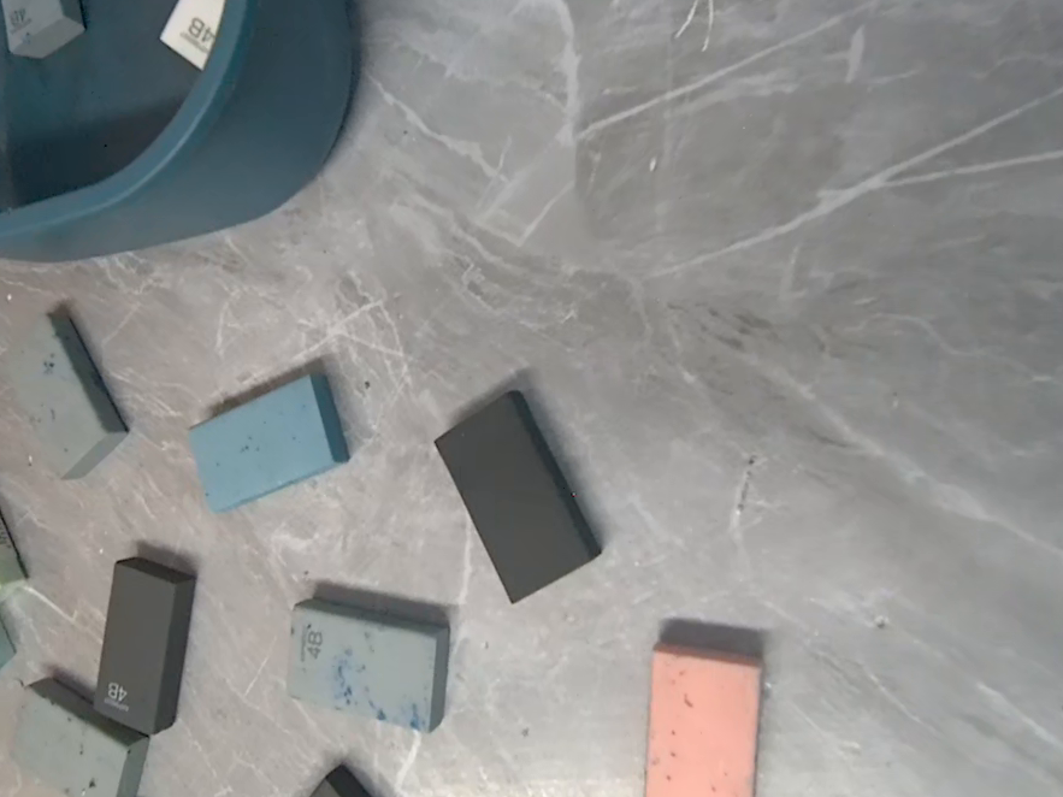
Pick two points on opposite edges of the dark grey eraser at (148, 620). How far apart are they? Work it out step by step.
True span ≈ 4.8 cm
Opposite edges: (132, 728), (157, 562)
Span in the image = √((157 − 132)² + (728 − 562)²) = 168 px
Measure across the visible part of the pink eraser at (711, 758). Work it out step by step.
True span ≈ 2.4 cm
Opposite edges: (648, 755), (755, 761)
Span in the image = √((755 − 648)² + (761 − 755)²) = 107 px
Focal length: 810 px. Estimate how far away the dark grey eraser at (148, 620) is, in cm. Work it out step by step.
Distance from the camera = focal length × true span ÷ span in the image = 810 × 4.8 ÷ 168 = 23.1 cm
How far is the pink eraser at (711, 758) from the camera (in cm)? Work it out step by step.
Distance from the camera = focal length × true span ÷ span in the image = 810 × 2.4 ÷ 107 = 18.2 cm
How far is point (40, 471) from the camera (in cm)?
27.2
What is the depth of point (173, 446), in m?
0.253
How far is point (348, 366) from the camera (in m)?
0.231
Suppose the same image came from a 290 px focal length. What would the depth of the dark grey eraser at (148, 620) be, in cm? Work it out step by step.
Distance from the camera = focal length × true span ÷ span in the image = 290 × 4.8 ÷ 168 = 8.3 cm
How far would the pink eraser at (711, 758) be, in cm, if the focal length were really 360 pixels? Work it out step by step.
Distance from the camera = focal length × true span ÷ span in the image = 360 × 2.4 ÷ 107 = 8.1 cm
